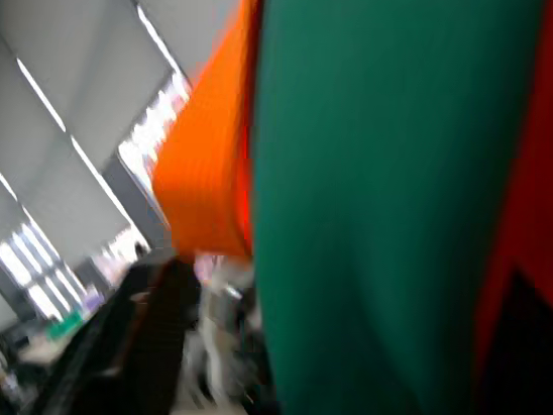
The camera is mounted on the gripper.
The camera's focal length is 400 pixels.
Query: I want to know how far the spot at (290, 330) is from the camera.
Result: About 2.5 in.
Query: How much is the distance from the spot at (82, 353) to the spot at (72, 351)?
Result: roughly 0.1 in
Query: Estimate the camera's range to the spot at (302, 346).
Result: The depth is 2.5 in.
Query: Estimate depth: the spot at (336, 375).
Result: Close to 2.4 in.
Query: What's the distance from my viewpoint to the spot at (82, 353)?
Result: Roughly 2.4 in from the viewpoint.
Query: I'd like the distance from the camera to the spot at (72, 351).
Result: 2.5 in or so.
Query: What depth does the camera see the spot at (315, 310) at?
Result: Maybe 2.4 in.
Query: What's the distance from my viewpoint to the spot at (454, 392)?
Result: It's roughly 2.5 in from the lens.
